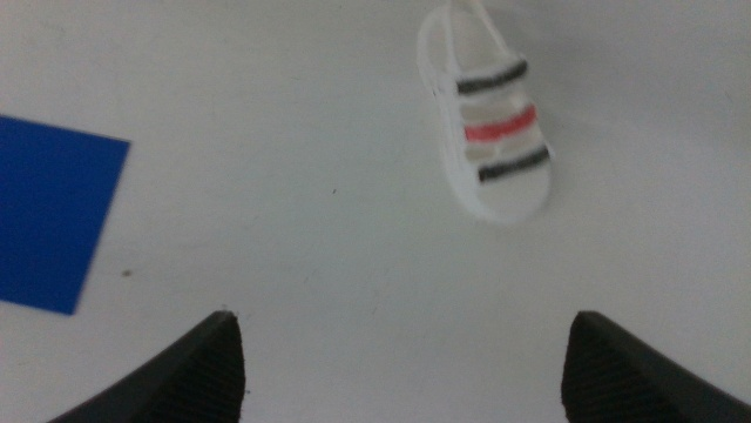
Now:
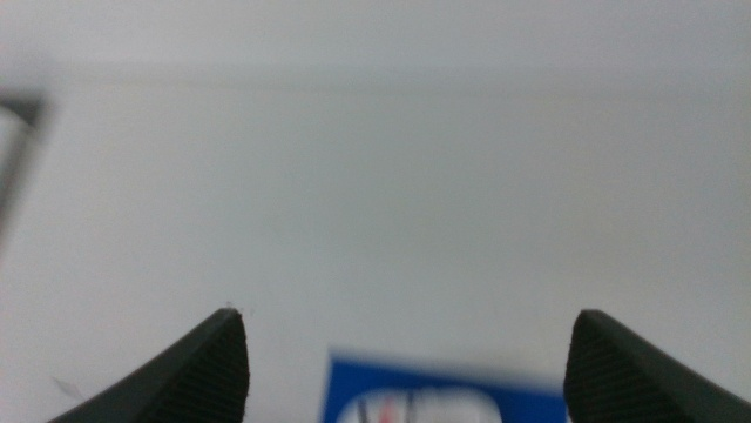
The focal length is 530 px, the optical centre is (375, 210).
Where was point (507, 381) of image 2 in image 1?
[62, 124]
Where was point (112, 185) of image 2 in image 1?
out of view
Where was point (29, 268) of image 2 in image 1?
out of view
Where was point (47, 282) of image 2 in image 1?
out of view
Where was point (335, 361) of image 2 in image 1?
out of view
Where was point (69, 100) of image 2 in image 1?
out of view
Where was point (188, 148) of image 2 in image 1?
out of view
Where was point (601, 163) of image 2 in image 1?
out of view
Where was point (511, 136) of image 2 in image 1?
out of view
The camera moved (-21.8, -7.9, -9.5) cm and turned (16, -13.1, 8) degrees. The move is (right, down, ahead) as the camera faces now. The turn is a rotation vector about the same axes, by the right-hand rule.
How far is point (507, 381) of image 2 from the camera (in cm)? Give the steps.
Match in image 1: (62, 124)
Lens distortion: small
Corrected for the turn = (62, 124) rotated by (-16, 13.1, -8) degrees = (209, 307)
Parallax in x = 209 - 507 = -298 px
Pixels from centre = 209 - 375 = -166 px
Depth = (focal length * move right - pixels from centre * move ahead) / parallax = (530 * (-21.8) - (-166) * (-9.5)) / (-298) = (-11554 - 1577) / (-298) = -13131 / (-298) = 44.1 cm
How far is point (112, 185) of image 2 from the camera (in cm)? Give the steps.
Match in image 1: out of view, so can't triangulate
Depth: about 60.5 cm
